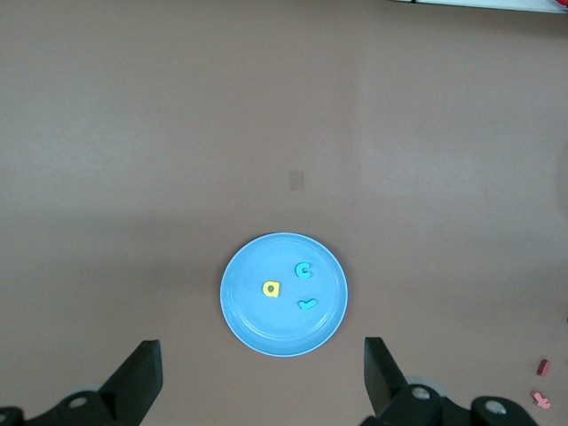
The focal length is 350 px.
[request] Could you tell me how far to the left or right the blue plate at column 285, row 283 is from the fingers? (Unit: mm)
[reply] 7 millimetres right
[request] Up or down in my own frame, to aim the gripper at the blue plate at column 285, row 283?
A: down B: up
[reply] A
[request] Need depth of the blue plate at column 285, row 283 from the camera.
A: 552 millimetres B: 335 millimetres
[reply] A
